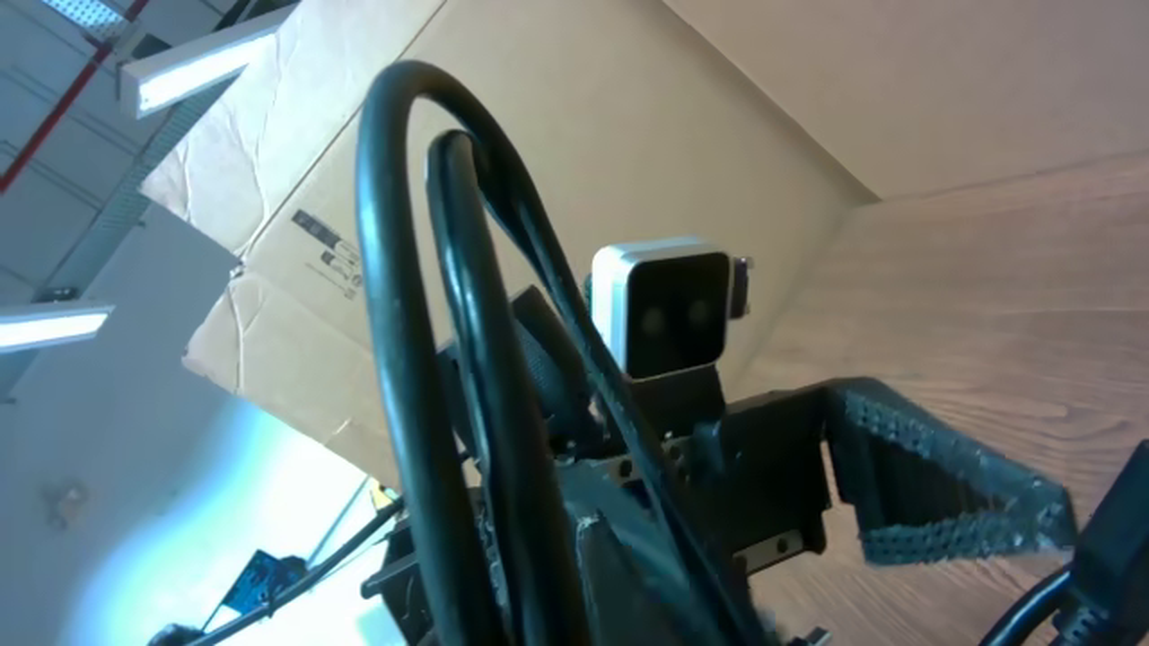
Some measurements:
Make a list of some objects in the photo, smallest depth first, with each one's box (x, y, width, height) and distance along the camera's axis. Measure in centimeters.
1. white camera: [591, 237, 161, 143]; 19.5 cm
2. cardboard box: [144, 0, 727, 486]; 84.8 cm
3. fluorescent ceiling light: [118, 5, 176, 113]; 231.1 cm
4. fluorescent ceiling light: [0, 301, 113, 53]; 299.2 cm

